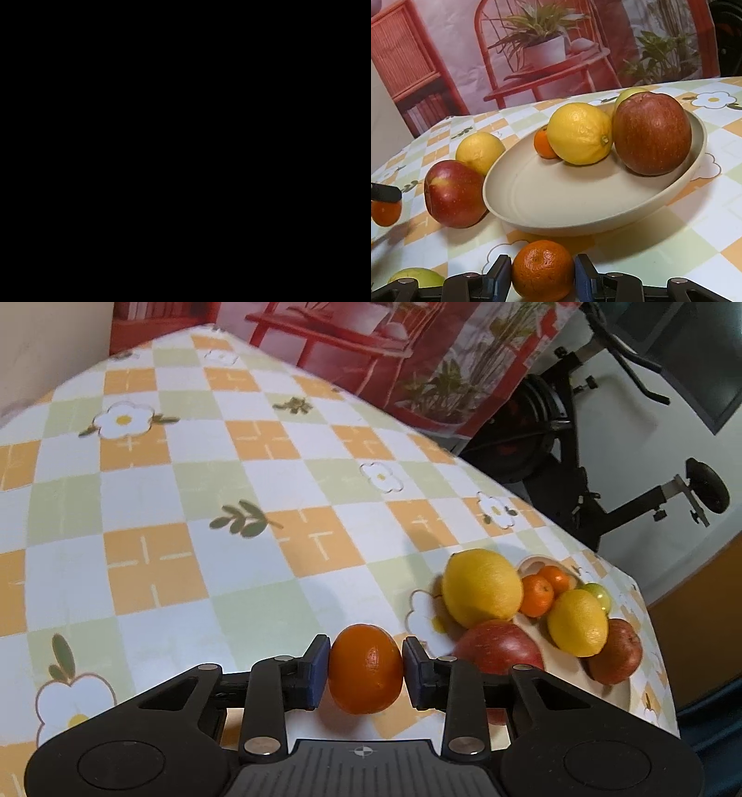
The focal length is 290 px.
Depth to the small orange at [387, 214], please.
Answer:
It's 0.269 m away.
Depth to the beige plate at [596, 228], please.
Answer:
It's 0.168 m away.
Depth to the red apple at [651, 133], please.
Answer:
It's 0.196 m away.
